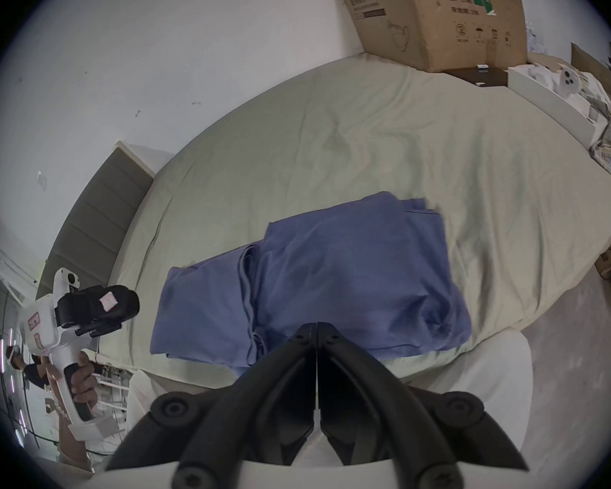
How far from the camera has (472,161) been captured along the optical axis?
0.667 feet

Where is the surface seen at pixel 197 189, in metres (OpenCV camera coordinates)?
(-0.306, -0.153, 0.512)

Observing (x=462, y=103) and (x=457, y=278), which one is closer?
(x=457, y=278)

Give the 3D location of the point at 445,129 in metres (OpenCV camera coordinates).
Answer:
(0.229, -0.191, 0.248)

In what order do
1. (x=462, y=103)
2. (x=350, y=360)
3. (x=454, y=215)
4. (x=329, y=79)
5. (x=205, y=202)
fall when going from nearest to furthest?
1. (x=350, y=360)
2. (x=454, y=215)
3. (x=462, y=103)
4. (x=205, y=202)
5. (x=329, y=79)

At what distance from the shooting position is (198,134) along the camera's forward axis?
1000 millimetres

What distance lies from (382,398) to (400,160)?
29.1 centimetres

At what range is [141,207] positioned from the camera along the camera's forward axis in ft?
2.813

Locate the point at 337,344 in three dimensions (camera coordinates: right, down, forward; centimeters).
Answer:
(1.3, 4.4, 8.1)

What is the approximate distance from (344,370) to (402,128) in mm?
364

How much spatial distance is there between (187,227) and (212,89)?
2.940 feet

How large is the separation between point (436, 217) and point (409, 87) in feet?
1.362

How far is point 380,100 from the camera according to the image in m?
0.361

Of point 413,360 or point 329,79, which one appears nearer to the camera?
point 413,360

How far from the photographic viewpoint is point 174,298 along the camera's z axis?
26.5cm

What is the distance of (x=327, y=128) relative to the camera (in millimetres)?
378

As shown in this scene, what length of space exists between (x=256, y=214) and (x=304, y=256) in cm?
14.8

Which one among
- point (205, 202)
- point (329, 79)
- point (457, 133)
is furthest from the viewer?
point (329, 79)

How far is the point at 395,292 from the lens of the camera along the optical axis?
154mm

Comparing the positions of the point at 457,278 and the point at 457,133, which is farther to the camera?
the point at 457,133

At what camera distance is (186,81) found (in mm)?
729

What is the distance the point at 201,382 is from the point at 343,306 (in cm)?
23.5

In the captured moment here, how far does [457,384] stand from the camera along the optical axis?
116 millimetres
